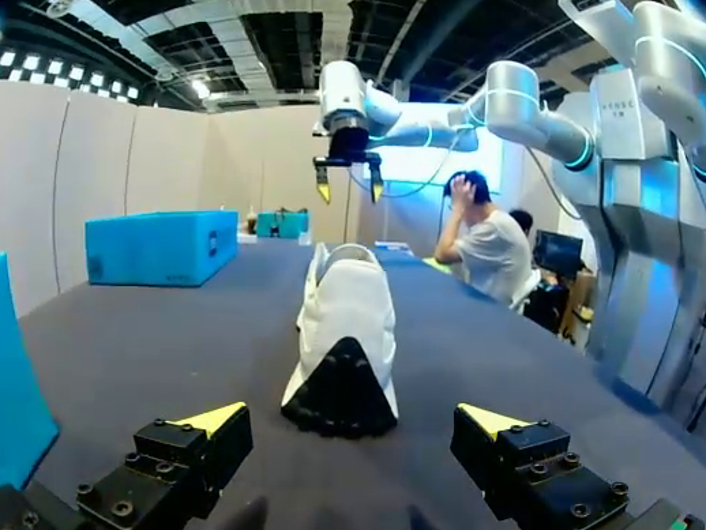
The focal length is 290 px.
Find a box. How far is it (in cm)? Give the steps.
Position in the image: (275, 224)
Edge pixels: (256, 224), (308, 224)
Size in the image = 308 - 256 = 52 px
True size ≈ 34.6 cm
Distance = focal length * true size / size in the image = 290 * 34.6 / 52 = 193.0 cm
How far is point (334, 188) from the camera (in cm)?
238.6
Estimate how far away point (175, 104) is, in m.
4.163
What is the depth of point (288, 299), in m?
0.487
